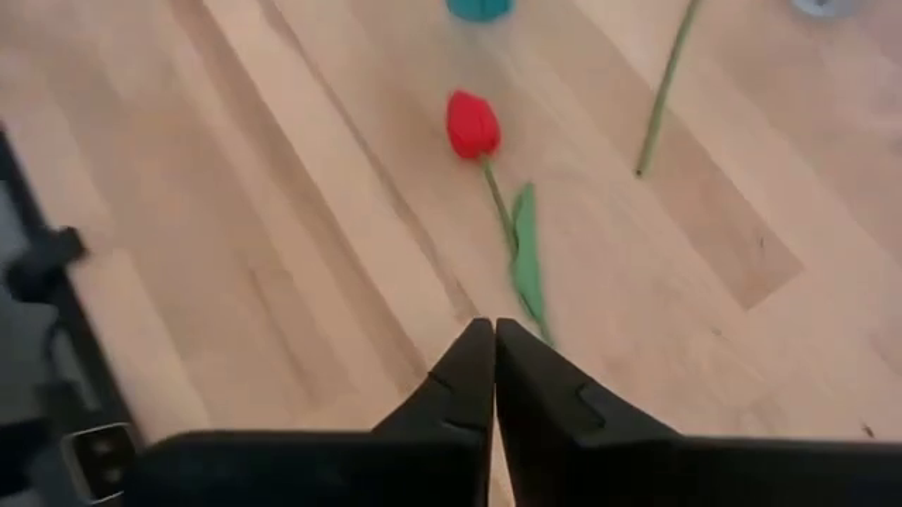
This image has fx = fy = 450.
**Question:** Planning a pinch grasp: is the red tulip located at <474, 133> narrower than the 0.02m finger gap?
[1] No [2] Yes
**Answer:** 1

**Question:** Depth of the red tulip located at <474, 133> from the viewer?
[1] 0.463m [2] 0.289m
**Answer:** 2

